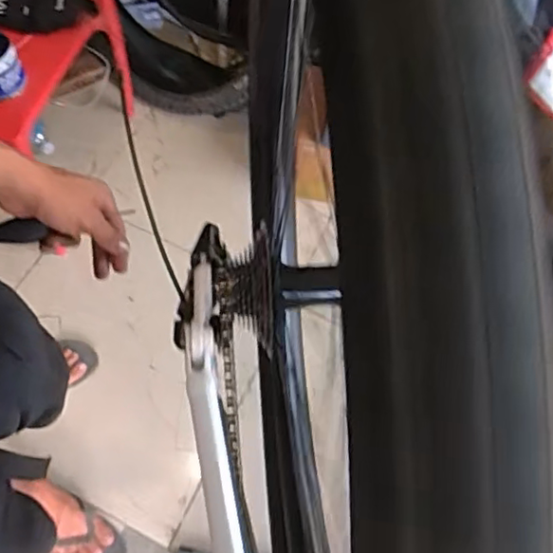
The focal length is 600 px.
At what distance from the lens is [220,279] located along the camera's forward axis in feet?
1.589

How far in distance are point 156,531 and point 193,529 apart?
7.4cm

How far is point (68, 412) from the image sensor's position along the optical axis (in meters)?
1.336

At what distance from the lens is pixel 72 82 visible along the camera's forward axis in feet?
5.420

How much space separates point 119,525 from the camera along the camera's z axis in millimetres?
1251

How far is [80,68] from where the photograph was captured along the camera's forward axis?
5.364ft

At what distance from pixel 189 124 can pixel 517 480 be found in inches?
62.26

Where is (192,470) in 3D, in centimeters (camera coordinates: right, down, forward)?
(-18.6, 40.3, 131.7)

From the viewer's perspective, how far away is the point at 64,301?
142.7 cm

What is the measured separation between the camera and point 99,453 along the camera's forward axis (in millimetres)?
1309

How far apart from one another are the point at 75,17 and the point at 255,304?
3.407ft

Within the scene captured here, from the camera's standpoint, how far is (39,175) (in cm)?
51.8

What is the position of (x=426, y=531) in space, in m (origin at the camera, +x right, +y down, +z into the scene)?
(0.037, 0.064, 0.163)

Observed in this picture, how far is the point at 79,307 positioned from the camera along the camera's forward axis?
4.680ft

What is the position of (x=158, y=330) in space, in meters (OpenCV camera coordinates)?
(-0.282, 0.120, 1.420)
